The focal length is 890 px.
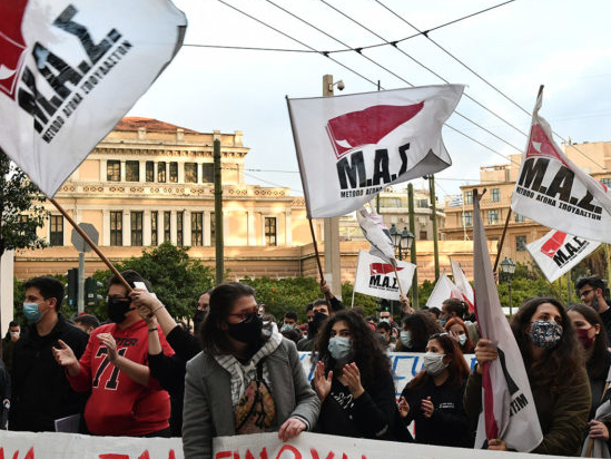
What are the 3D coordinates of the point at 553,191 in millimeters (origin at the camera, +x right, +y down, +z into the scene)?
(1826, -282, 6560)

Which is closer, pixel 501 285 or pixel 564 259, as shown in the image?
pixel 564 259

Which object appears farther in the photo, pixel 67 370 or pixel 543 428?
pixel 67 370

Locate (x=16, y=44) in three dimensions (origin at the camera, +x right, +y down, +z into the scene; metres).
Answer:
(-1.43, -0.91, 4.42)

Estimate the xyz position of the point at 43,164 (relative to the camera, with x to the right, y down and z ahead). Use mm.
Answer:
(-1237, -308, 4230)

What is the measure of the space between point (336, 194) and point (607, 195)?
79.7 inches

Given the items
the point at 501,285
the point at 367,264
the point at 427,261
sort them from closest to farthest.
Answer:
the point at 367,264 < the point at 501,285 < the point at 427,261

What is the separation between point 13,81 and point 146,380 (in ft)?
5.46

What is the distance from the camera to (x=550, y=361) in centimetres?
417

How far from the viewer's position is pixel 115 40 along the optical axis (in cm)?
431

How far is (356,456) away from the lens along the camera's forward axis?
13.7 feet

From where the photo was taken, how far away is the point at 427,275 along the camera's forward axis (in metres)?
68.0

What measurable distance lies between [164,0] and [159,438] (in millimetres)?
2265

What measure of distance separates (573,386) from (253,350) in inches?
59.1

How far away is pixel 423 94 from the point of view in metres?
6.63

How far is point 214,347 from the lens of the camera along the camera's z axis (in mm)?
3896

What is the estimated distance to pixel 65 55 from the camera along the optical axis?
4.34 m

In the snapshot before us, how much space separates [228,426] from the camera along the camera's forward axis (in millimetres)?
3861

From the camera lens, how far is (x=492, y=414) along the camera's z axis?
413 cm

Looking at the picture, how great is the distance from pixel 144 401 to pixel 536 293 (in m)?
48.7

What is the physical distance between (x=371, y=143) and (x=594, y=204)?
173 cm

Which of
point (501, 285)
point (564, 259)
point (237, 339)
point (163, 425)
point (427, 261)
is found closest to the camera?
point (237, 339)

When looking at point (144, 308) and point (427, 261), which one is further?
point (427, 261)
